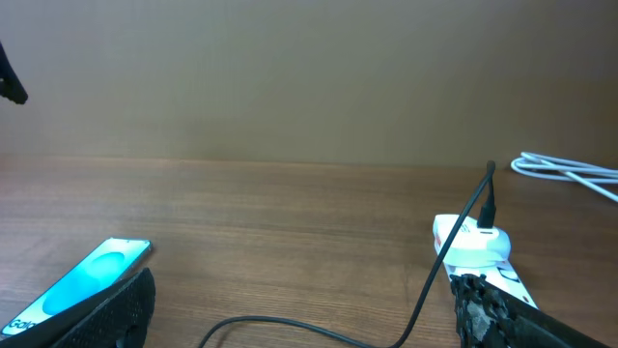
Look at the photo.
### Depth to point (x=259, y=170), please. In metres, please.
0.627 metres.

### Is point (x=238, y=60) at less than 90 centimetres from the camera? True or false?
True.

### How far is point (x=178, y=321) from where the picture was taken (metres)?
0.307 metres.

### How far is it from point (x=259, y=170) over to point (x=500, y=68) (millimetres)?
473 millimetres.

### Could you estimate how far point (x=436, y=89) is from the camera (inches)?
22.2 inches.

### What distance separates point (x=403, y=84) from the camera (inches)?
22.4 inches.

